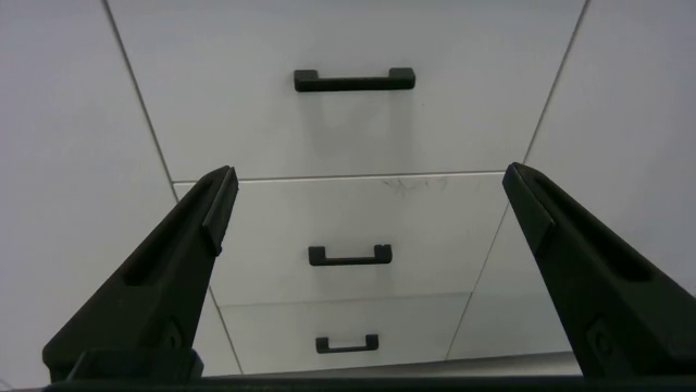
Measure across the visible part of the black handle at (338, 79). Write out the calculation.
True size ≈ 10.2 cm
Opposite edges: (294, 81), (414, 78)
Size in pixels = √((414 − 294)² + (81 − 78)²) = 120 px
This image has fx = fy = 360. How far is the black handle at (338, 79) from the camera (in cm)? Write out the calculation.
Depth = focal length × true size ÷ size in pixels = 360 × 10.2 ÷ 120 = 30.6 cm
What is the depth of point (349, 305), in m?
0.536
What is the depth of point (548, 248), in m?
0.107
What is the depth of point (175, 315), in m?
0.084
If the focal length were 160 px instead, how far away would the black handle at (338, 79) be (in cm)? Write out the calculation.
Depth = focal length × true size ÷ size in pixels = 160 × 10.2 ÷ 120 = 13.6 cm
